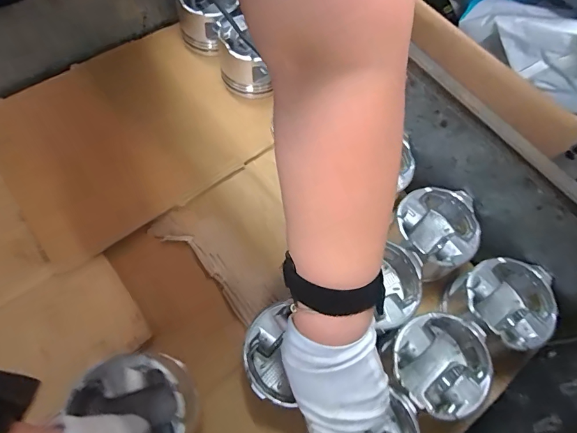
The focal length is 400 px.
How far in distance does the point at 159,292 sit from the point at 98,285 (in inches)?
2.85

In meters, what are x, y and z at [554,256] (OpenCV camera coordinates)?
(0.287, 0.043, 0.433)

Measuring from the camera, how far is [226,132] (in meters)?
0.60

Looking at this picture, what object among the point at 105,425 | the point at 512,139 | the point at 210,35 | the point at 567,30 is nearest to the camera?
the point at 105,425

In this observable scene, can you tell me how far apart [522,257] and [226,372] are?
36.9 centimetres

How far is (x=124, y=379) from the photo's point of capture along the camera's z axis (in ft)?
1.10

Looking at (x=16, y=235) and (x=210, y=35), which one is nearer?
(x=16, y=235)

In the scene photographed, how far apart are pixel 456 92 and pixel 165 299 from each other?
0.41 m

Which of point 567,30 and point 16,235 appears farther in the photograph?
point 16,235

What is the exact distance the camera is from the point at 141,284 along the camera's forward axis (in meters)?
0.49

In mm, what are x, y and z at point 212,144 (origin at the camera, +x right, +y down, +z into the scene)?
(-115, -109, 596)

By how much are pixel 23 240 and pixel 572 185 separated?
0.64 meters

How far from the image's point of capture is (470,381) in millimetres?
404

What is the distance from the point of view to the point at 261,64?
0.57 metres

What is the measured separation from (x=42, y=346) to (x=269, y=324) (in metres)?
0.27

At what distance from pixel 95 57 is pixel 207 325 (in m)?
0.48

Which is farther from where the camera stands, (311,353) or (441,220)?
(441,220)

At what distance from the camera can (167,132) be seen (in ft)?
2.01

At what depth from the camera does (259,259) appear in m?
0.51

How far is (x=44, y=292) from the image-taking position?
478mm

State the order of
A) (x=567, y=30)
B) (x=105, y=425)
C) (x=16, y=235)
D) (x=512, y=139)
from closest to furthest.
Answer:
(x=105, y=425)
(x=567, y=30)
(x=512, y=139)
(x=16, y=235)

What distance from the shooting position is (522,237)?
455 mm

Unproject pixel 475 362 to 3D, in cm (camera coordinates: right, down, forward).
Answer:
(20.7, 16.2, 44.6)
